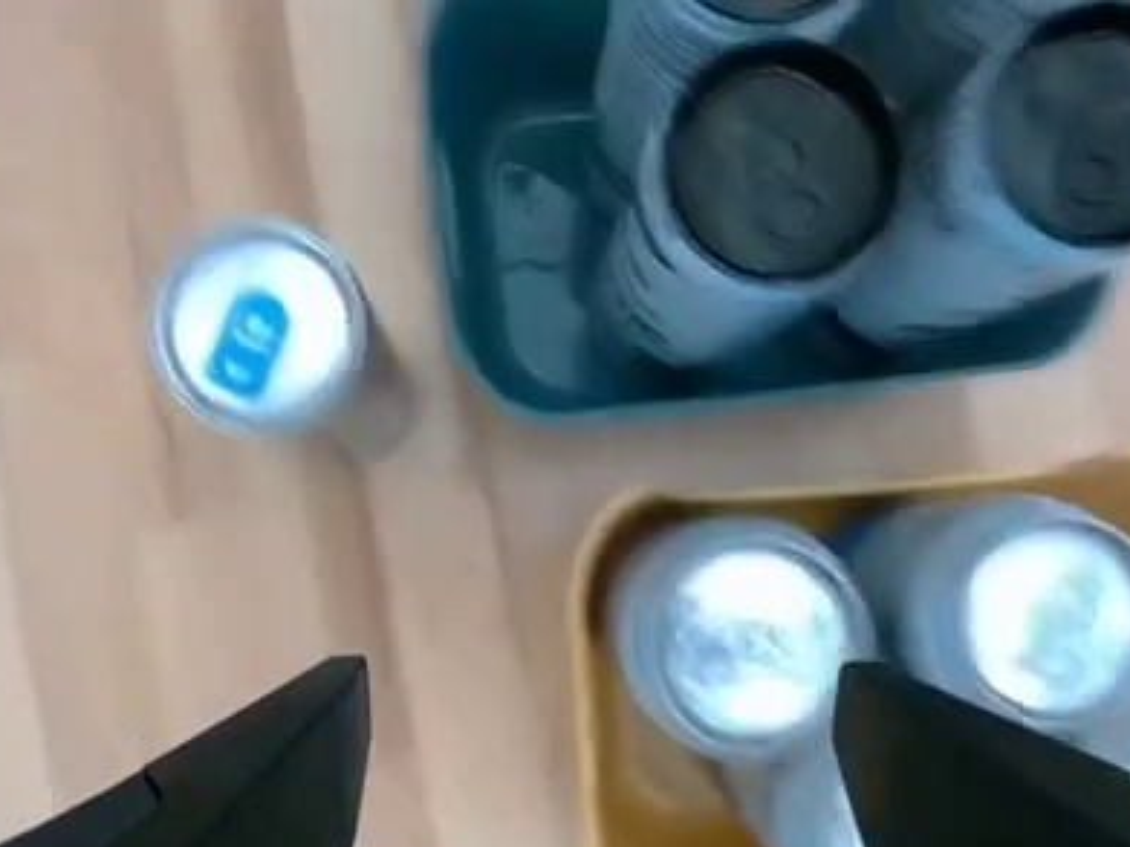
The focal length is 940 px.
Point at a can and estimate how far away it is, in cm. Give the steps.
Location: (1070, 148)
Edges: (951, 94), (1093, 276)
Size in pixels = √((1093 − 951)² + (276 − 94)²) = 231 px
Actual size ≈ 5.3 cm
Distance = focal length × actual size ÷ size in pixels = 940 × 5.3 ÷ 231 = 21.6 cm
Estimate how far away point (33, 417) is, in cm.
35.7
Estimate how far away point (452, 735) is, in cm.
35.9
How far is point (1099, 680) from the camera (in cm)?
23.8
